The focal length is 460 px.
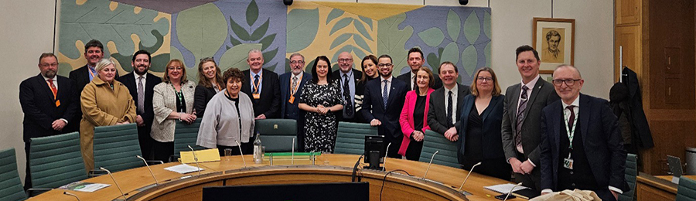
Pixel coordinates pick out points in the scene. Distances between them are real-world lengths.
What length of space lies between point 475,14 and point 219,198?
16.0ft

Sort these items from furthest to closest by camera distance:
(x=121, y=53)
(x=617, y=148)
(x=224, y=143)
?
1. (x=121, y=53)
2. (x=224, y=143)
3. (x=617, y=148)

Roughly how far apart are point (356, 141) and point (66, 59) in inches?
144

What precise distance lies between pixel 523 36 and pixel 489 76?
3.10 m

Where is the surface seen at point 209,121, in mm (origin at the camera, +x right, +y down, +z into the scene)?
(-1201, 185, 4043)

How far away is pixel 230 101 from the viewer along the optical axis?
419cm

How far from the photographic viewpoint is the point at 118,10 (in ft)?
18.2

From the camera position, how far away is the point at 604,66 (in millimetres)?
6266

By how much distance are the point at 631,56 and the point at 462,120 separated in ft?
12.4

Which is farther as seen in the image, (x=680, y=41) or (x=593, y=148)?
(x=680, y=41)

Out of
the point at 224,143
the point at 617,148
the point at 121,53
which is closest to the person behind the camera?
the point at 617,148

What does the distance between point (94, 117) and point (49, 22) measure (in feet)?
6.32

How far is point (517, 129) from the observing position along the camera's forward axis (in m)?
3.08

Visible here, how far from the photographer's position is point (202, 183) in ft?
9.43

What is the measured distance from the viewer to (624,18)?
19.9ft

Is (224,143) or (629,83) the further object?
(629,83)

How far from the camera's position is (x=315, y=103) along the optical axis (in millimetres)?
4762

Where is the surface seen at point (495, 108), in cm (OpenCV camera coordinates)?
(107, 6, 338)

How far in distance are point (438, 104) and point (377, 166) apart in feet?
3.64

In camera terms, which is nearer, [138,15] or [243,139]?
[243,139]

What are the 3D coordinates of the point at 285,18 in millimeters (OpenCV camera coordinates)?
(-783, -1027, 5848)

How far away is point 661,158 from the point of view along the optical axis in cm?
581

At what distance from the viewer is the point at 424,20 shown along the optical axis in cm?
603
